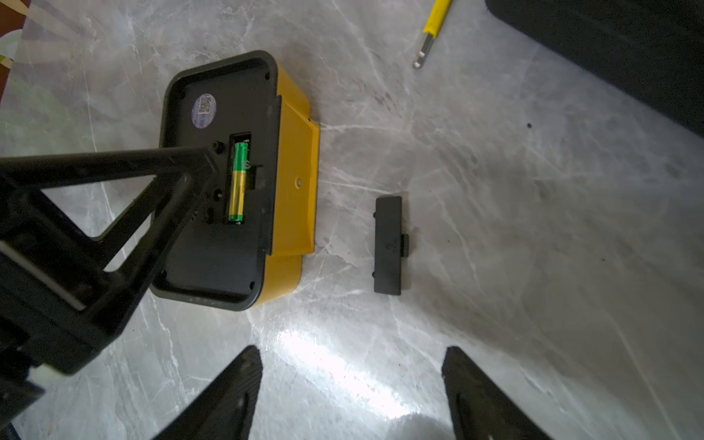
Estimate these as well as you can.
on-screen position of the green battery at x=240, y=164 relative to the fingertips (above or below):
above
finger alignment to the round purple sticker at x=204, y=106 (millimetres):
103 left, 77 up
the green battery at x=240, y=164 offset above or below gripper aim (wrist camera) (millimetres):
47 up
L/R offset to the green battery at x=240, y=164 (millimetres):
71 left
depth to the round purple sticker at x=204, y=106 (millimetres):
172
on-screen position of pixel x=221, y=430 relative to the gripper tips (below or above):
below
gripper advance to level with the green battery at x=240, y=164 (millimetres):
91
